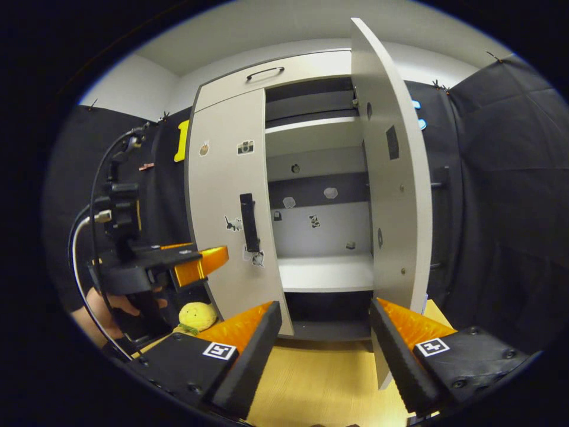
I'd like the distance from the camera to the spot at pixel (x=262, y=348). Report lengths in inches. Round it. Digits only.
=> 3
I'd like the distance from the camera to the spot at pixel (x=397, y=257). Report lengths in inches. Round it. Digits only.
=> 8
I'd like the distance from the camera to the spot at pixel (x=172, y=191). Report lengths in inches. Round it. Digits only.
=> 38
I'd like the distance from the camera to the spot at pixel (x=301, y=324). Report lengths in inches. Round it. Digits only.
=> 21
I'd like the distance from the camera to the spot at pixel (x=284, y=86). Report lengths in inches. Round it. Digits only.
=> 16
